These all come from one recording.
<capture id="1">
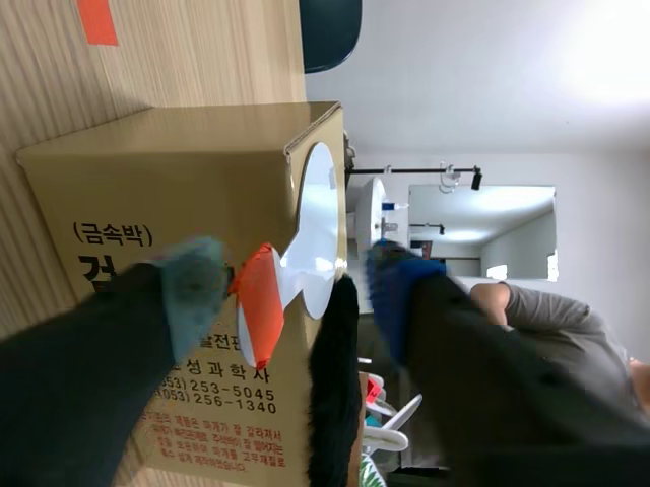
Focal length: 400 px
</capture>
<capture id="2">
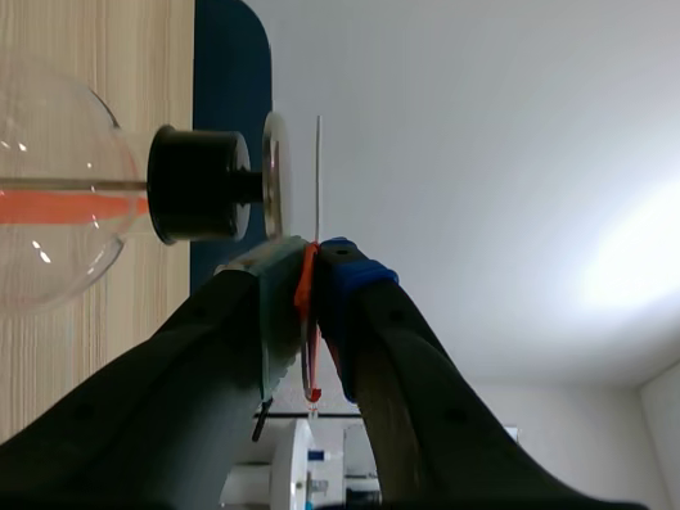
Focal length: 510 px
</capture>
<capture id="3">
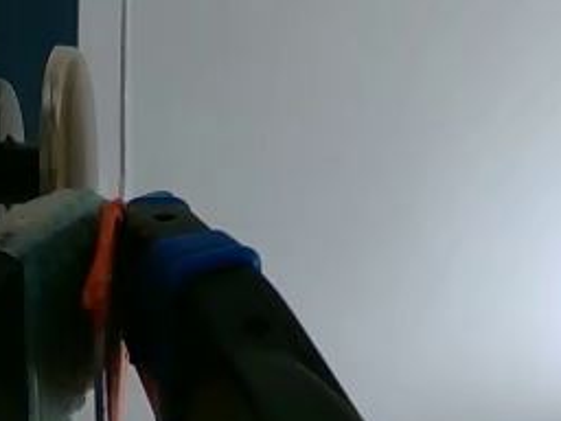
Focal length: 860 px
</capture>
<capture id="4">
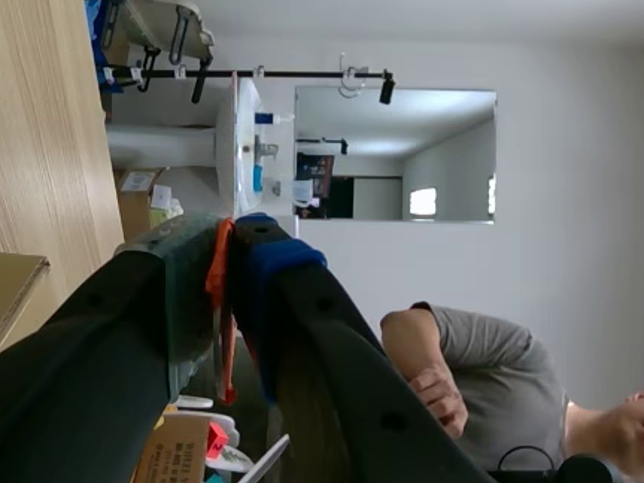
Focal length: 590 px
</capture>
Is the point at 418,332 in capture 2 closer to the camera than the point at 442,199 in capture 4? Yes
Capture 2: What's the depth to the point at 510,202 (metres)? 1.433 m
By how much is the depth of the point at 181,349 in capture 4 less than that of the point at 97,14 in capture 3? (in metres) 1.101 m
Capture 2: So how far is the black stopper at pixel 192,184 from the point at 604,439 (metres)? 2.876 m
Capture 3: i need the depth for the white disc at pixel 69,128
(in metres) 0.143 m
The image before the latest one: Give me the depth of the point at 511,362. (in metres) 2.055 m
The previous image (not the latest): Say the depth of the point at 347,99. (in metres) 1.355 m
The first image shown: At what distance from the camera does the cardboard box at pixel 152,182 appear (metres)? 0.131 m
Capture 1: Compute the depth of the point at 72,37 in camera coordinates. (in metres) 0.163 m
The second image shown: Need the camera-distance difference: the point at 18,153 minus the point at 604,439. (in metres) -2.339 m
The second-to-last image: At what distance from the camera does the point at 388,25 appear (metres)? 1.245 m
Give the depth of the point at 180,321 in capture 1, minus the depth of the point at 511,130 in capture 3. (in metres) -1.343 m
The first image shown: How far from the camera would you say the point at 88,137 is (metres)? 0.154 m
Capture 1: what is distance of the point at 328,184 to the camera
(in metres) 0.161 m
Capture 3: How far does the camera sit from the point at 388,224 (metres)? 1.610 m
